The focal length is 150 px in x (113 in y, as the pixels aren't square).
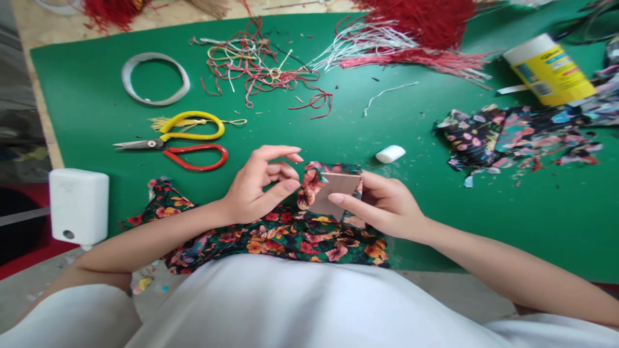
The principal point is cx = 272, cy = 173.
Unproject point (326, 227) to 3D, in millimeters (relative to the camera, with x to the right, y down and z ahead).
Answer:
(73, 98, 209)

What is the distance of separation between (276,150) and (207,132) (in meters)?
0.125

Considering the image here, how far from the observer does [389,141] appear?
0.631 feet

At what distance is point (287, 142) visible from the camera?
0.205 m

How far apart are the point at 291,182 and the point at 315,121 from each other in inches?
4.62

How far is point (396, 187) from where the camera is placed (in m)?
0.145

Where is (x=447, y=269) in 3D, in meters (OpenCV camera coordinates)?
(0.258, 0.188, 0.227)

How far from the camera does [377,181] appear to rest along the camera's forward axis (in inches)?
5.83

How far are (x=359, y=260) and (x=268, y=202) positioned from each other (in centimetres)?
18.9

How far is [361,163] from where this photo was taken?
20.0cm

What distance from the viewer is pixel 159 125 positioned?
0.213m

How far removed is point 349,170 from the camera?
0.146 meters

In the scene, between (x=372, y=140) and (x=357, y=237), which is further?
(x=357, y=237)

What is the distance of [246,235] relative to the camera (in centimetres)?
23.1

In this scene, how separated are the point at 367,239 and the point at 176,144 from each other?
323mm

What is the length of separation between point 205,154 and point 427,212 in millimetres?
319

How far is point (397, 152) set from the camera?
0.585 ft

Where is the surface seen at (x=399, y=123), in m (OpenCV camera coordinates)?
(0.154, -0.080, 0.187)

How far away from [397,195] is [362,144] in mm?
93
